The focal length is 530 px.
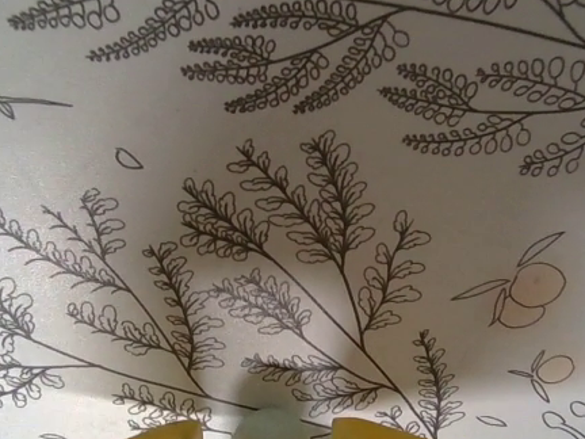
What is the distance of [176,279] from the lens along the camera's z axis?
0.278 feet

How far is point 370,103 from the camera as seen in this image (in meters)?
0.074

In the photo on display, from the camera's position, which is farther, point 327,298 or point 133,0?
point 327,298

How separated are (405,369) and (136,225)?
5.4 cm

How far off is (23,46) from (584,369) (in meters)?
0.107

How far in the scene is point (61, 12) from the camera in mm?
66

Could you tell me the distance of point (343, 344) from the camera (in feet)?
0.305

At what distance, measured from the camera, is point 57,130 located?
7.3 cm

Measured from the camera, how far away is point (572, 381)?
0.330ft

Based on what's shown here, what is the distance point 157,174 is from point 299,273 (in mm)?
27

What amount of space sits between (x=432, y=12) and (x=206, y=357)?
6.5 centimetres

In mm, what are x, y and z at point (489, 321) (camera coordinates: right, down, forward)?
(34, 18, 93)

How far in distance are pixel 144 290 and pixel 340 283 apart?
0.032 metres

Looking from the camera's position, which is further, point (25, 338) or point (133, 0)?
point (25, 338)

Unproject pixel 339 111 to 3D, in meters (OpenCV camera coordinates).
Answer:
(0.006, -0.015, 0.075)

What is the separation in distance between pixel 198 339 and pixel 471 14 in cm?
6.5

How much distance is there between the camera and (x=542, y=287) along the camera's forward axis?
0.297 feet

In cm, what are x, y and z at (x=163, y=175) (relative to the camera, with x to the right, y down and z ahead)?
(-1.9, -0.6, 7.7)

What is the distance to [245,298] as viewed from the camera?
8.7 centimetres

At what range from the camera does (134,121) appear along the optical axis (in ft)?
0.239

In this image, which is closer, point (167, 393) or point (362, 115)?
point (362, 115)
